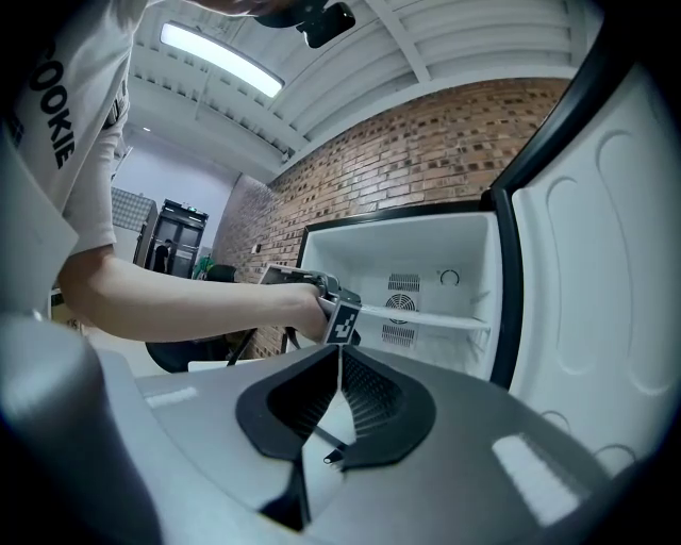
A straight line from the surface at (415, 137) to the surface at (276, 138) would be 1.95 m long.
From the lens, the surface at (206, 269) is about 3.63 m away.
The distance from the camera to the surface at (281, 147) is 1.89 m.
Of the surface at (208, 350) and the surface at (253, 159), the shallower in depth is the surface at (208, 350).
